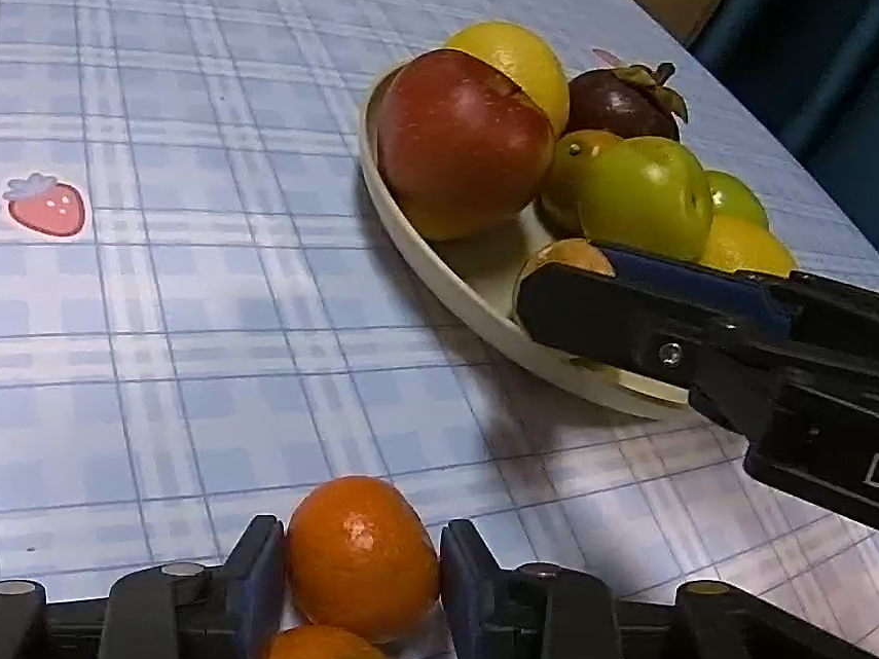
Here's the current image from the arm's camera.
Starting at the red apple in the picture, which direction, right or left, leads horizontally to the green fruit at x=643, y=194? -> right
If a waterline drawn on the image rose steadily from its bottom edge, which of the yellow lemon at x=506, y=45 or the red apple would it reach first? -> the red apple
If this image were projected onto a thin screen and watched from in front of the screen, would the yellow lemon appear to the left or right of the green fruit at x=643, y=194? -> left
